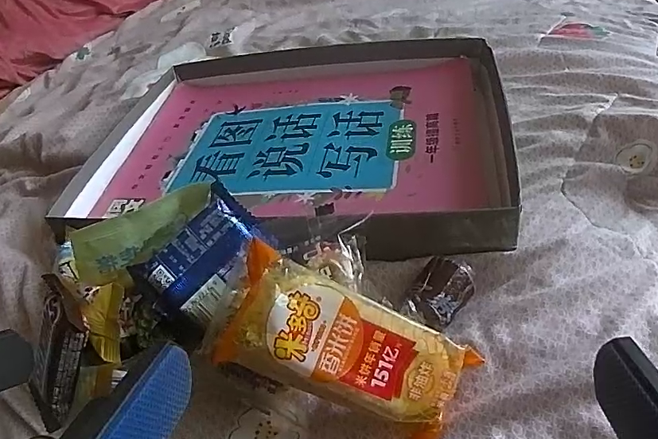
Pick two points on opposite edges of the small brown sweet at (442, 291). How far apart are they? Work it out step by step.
Real size ≈ 2.6 cm
Edge pixels: (420, 273), (462, 307)
Size in the image = √((462 - 420)² + (307 - 273)²) = 54 px
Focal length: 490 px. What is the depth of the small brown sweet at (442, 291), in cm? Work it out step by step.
Depth = focal length · real size / size in the image = 490 · 2.6 / 54 = 23.6 cm
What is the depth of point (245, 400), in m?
0.206
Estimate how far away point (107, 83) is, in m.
0.495
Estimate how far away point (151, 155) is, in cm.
36.7
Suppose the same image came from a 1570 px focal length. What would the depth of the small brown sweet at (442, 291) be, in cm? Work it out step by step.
Depth = focal length · real size / size in the image = 1570 · 2.6 / 54 = 75.6 cm
